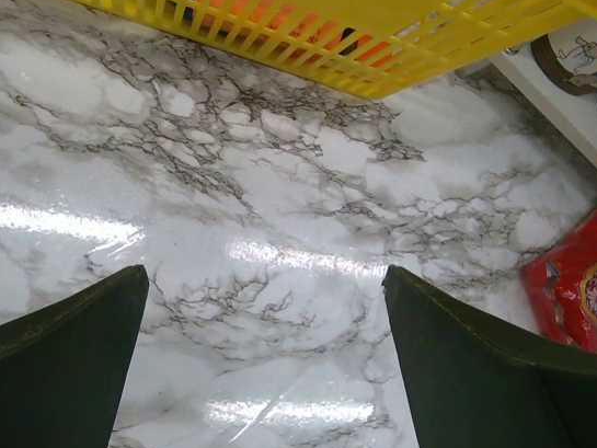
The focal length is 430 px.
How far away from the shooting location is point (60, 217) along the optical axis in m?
0.314

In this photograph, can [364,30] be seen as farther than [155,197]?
No

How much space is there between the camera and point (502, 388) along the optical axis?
0.072 meters

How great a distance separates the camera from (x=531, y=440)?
2.57 inches

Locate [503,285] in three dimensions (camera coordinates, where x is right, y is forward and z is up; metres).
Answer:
(0.228, 0.485, -0.068)

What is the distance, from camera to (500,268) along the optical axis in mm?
486

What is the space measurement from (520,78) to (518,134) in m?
0.094

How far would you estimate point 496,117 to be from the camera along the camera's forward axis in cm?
51.0

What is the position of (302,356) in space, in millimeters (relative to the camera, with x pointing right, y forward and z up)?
(4, 380, -117)

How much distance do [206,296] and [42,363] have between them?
0.270 metres

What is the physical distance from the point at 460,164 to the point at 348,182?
0.479 feet

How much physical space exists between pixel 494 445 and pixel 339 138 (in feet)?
1.195

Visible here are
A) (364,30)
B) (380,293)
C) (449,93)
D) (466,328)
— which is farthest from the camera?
(449,93)

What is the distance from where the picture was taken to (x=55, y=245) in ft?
1.017

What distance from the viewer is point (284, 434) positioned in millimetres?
366

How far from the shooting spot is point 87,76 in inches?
13.03

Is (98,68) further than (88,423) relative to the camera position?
Yes

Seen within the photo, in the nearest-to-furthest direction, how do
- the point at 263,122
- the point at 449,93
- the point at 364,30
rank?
the point at 364,30 < the point at 263,122 < the point at 449,93

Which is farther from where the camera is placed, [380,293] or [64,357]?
[380,293]

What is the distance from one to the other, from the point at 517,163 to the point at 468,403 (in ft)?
1.631

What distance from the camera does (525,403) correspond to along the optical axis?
6.6 cm

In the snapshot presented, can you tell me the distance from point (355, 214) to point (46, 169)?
26.7 cm

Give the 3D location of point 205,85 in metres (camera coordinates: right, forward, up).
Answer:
(-0.081, 0.370, 0.120)
